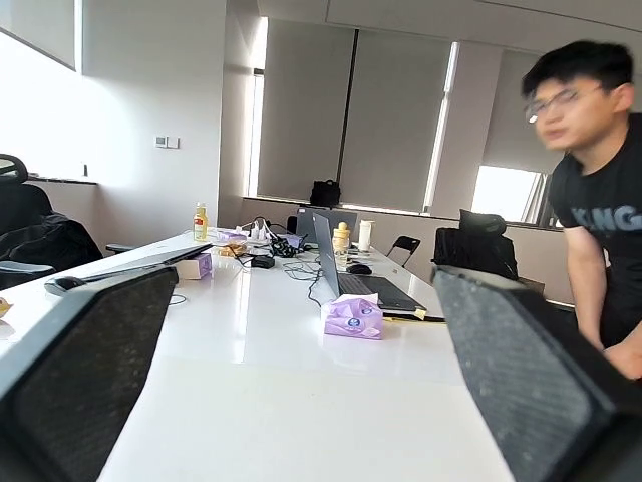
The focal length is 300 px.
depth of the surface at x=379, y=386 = 46 centimetres
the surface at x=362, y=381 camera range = 47 centimetres
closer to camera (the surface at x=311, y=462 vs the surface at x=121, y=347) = The surface at x=121, y=347
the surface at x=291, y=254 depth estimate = 130 centimetres
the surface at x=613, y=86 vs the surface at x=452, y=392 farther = The surface at x=613, y=86
